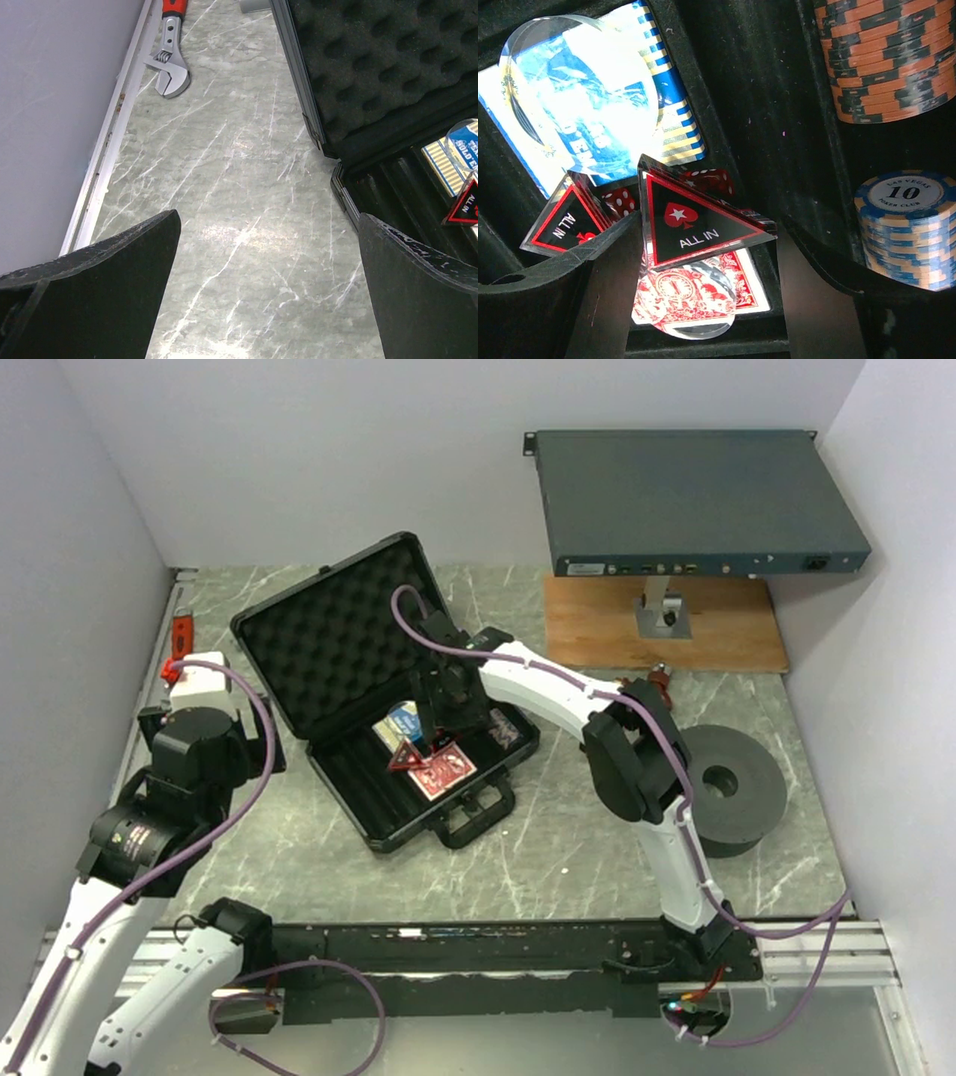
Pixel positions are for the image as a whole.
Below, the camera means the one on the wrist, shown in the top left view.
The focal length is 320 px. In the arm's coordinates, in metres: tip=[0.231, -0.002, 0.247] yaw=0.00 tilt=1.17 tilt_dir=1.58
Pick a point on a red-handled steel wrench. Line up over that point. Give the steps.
Red-handled steel wrench: at (168, 63)
Where the gripper would land: (278, 253)
Gap right in the image ≈ -0.157 m
Gap up in the image ≈ 0.253 m
Image right, in the arm's axes = (cos(yaw), sin(yaw)) = (cos(0.00), sin(0.00)) = (1.000, 0.000)
Image up, in the arm's axes = (-sin(yaw), cos(yaw)) = (0.000, 1.000)
Move = gap right * image right + gap up * image up = -0.157 * (1.000, 0.000) + 0.253 * (0.000, 1.000) = (-0.157, 0.253) m
New position = tip + move = (0.231, -0.002) + (-0.157, 0.253) = (0.074, 0.251) m
Length of the move = sqrt((-0.157)^2 + 0.253^2) = 0.298 m
Lined up already (within 0.02 m)? 0.298 >= 0.02, so no
